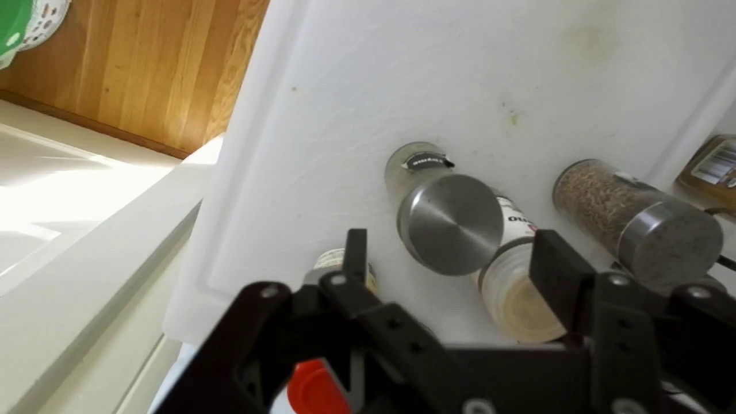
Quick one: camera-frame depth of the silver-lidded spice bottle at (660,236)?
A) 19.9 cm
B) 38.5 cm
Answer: A
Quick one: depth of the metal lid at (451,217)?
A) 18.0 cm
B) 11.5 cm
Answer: A
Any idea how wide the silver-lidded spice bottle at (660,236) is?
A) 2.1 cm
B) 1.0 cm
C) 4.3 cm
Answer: C
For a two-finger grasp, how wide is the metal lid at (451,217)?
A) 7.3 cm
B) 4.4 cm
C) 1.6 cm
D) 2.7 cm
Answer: B
